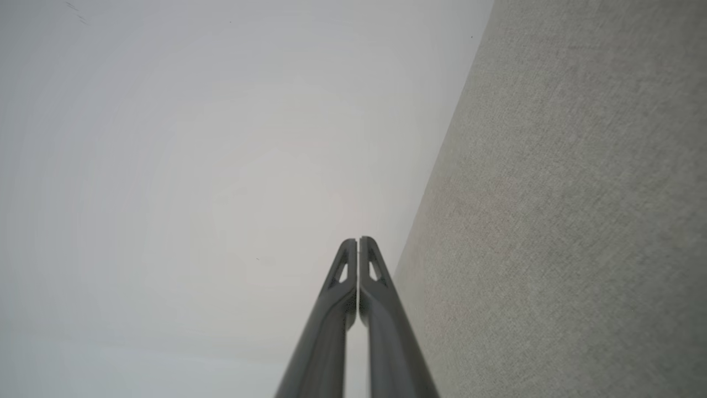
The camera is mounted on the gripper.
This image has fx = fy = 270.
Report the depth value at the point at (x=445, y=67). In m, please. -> 0.51
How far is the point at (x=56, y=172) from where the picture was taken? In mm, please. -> 520
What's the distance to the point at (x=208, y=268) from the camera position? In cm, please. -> 66
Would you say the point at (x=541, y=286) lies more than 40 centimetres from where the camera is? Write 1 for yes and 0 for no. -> 0
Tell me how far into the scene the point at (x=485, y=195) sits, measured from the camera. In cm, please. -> 25
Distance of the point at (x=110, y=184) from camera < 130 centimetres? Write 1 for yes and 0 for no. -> 1
